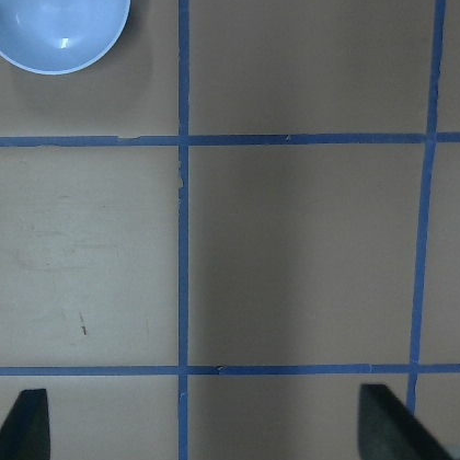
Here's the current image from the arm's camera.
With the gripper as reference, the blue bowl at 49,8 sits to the left.
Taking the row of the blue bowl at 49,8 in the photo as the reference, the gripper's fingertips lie below it.
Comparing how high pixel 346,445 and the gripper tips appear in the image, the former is lower.
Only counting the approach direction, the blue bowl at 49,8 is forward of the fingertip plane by 13.4 inches.
